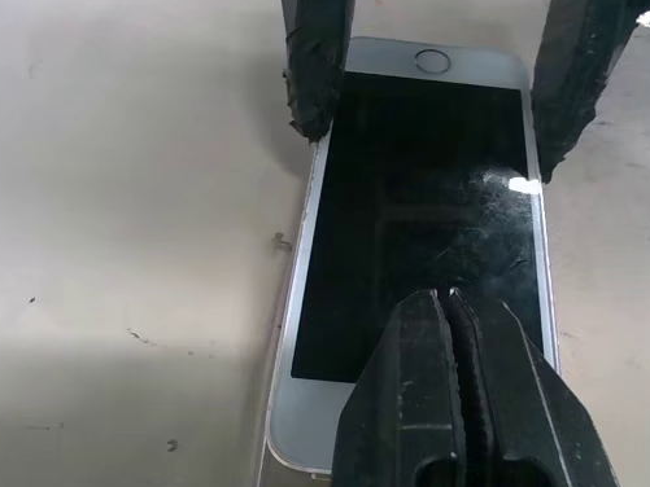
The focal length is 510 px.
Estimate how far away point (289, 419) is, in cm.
9.5
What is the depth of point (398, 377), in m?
0.067
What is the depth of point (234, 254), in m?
0.120
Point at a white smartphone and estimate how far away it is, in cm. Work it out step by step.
Location: (426, 198)
Edges: (296, 250), (548, 275)
Span in pixels = √((548 - 296)² + (275 - 250)²) = 253 px
Physical span ≈ 5.6 cm
Distance = focal length · physical span / span in pixels = 510 · 5.6 / 253 = 11.3 cm
